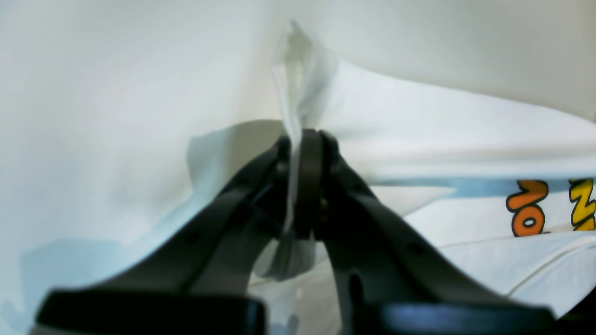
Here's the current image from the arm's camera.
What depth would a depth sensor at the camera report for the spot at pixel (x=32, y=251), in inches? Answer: 5.8
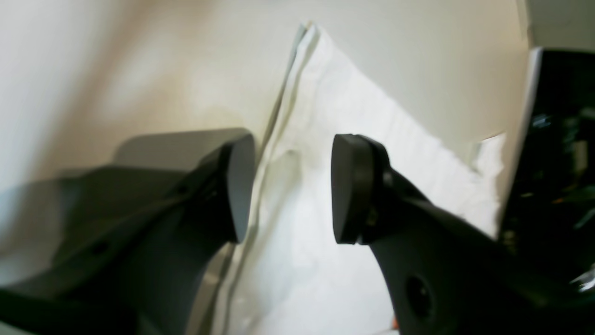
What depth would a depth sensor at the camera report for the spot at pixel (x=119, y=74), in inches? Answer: 4.1
